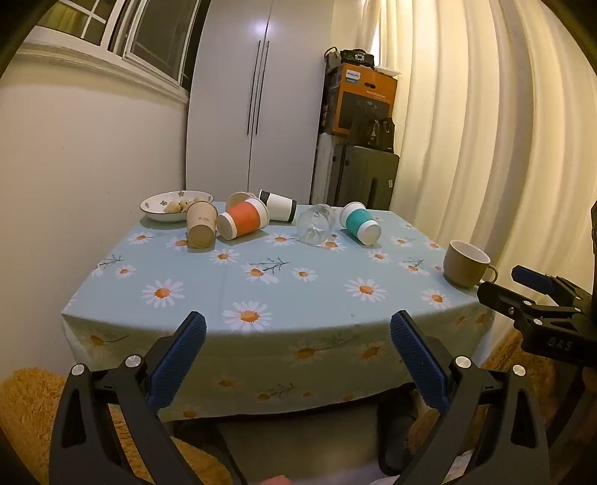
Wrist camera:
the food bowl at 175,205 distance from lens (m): 0.50
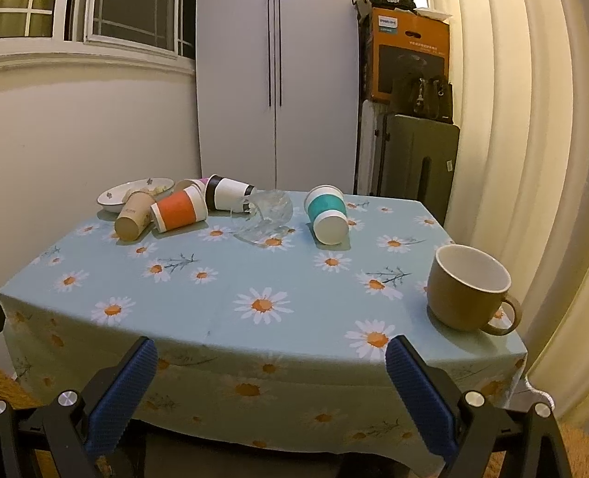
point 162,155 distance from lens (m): 1.35
